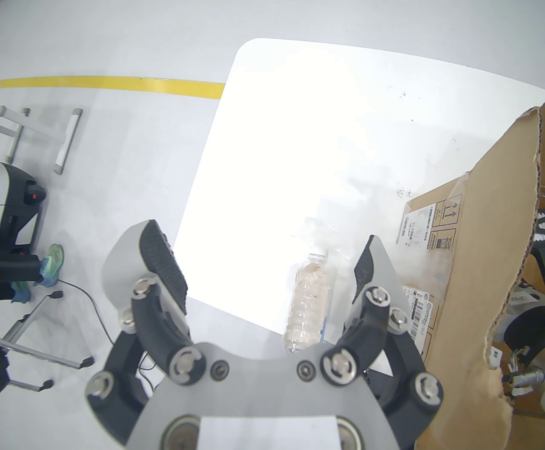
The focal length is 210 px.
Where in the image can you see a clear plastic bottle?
[308, 307]

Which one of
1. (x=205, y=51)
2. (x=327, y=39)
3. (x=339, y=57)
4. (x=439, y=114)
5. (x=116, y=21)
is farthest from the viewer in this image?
(x=116, y=21)

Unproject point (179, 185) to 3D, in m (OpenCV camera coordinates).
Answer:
(-0.478, -0.236, 1.129)

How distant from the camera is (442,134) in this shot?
351 millimetres

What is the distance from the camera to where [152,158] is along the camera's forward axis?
3.882 feet

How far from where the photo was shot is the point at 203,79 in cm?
116.8

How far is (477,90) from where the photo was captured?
0.34 metres

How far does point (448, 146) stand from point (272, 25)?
1318 millimetres

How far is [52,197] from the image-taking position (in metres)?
1.32

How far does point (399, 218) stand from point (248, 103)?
38.1cm

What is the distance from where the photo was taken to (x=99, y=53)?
137.5 centimetres

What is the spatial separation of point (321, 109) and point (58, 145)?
6.215 ft

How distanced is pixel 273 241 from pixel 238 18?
1528 mm

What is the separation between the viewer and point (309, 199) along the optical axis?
390mm

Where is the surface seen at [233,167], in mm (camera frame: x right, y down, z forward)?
(-67, -127, 428)

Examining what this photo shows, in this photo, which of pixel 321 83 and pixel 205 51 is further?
pixel 205 51

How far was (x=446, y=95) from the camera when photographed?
353mm

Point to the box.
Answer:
(468,277)
